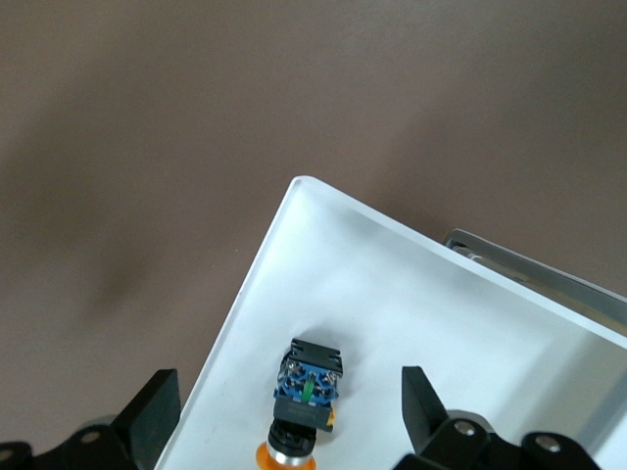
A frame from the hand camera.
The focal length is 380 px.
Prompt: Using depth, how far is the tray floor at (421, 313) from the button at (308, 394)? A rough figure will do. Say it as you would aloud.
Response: Eighty-five millimetres.

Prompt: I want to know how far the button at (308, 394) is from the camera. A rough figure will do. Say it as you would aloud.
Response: Two hundred twenty-two millimetres.

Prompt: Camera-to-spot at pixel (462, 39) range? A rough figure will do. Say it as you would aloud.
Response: Three hundred ninety-nine millimetres.

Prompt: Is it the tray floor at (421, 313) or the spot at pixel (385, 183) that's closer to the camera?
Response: The tray floor at (421, 313).

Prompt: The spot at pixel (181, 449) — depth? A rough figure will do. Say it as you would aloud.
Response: Two hundred sixty-four millimetres.

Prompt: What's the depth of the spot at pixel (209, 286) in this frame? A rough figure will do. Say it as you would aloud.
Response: Four hundred fifty-seven millimetres.

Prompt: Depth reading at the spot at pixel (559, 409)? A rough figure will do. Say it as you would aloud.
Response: Two hundred thirty-two millimetres.

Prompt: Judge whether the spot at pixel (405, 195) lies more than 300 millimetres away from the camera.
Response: Yep.

